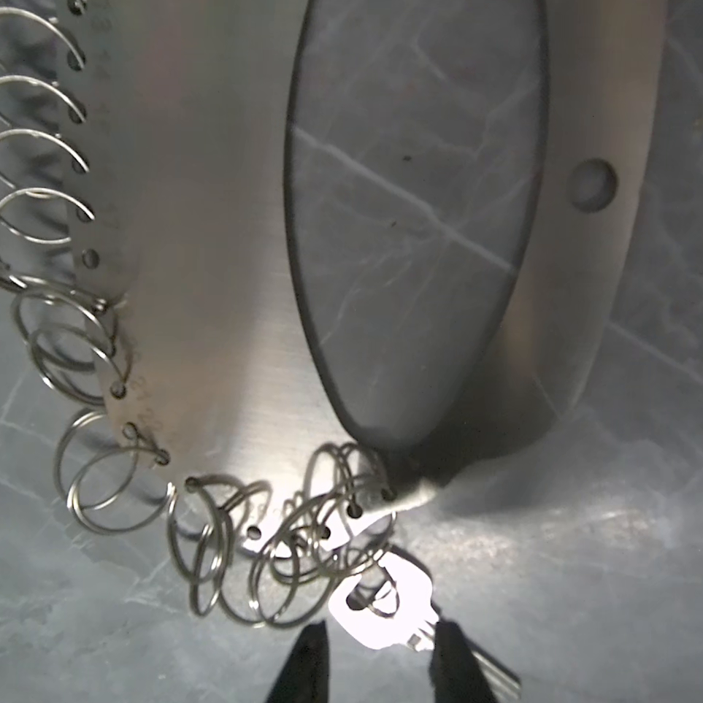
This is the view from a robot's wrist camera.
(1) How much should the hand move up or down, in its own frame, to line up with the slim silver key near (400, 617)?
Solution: down 0.9 inches
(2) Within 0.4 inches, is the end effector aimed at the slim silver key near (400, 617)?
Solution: no
